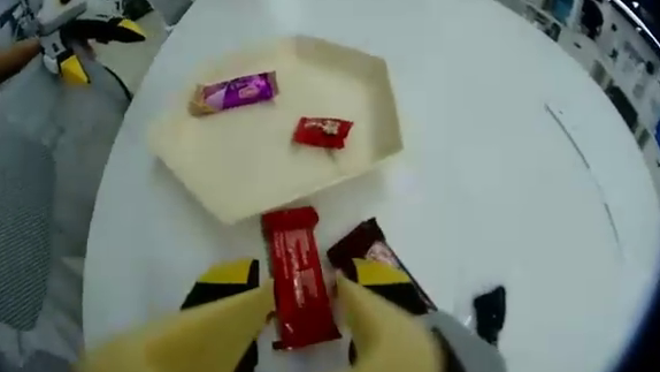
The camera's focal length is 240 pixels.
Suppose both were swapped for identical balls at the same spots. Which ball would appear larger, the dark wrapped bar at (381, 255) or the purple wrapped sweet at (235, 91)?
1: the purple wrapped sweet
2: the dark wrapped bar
2
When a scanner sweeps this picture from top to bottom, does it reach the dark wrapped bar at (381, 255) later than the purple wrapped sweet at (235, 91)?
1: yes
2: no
1
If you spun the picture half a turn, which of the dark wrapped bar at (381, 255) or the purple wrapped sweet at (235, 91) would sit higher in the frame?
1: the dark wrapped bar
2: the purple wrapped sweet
1
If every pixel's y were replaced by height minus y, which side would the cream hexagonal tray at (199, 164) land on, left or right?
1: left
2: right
1
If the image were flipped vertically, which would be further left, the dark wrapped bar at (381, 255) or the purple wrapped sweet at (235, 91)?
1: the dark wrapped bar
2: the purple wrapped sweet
2
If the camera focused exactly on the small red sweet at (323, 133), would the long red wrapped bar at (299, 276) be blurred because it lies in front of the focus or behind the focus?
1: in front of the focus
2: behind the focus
1
